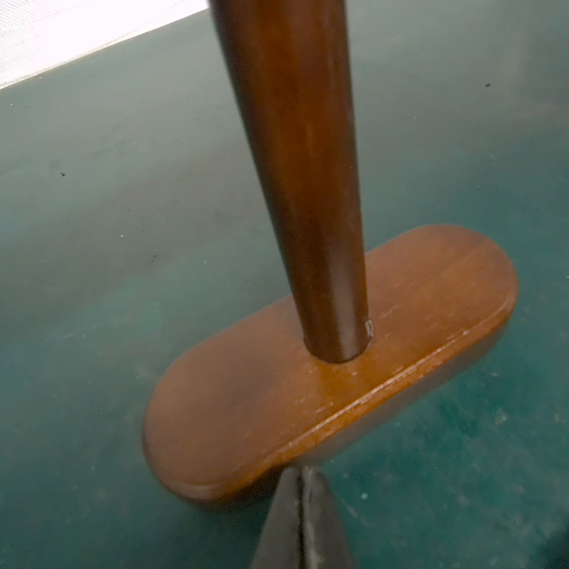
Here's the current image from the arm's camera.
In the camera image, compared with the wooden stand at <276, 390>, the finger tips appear lower.
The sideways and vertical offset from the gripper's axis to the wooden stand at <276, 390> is 0.7 centimetres to the left and 1.1 centimetres up.
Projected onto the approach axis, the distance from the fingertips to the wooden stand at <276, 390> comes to 2.2 centimetres.
